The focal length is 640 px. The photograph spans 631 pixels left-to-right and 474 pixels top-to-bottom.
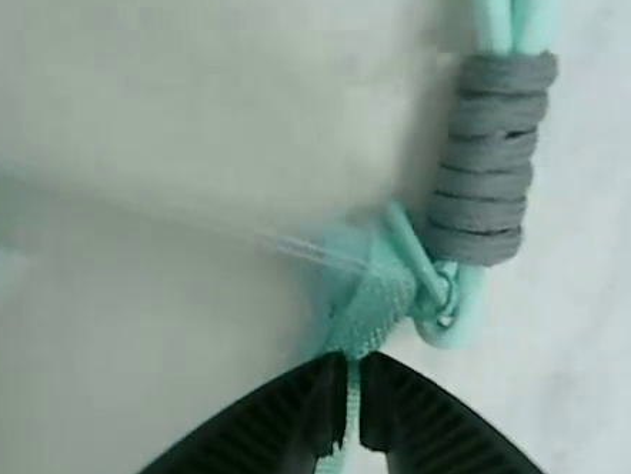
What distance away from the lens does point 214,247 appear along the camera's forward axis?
0.147m

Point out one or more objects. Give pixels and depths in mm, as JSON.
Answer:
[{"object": "grey wrapping", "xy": [488, 159], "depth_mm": 125}]

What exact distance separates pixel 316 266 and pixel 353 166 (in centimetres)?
2.4

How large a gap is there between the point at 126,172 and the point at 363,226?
2.05 inches

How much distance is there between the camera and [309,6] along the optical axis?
0.130 metres

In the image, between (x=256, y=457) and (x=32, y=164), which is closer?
(x=256, y=457)

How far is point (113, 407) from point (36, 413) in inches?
0.75

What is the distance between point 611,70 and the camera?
0.426ft

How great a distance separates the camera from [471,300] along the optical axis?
137 millimetres

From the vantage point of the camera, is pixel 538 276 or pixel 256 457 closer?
pixel 256 457

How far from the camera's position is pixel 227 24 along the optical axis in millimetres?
133

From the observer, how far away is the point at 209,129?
5.48 inches

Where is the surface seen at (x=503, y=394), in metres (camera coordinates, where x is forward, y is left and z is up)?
(0.155, -0.046, -0.039)

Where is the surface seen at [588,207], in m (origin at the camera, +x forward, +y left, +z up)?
(0.139, -0.061, 0.007)

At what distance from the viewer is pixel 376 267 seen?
0.459ft

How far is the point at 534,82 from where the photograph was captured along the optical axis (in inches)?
4.81

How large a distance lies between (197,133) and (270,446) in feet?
0.224
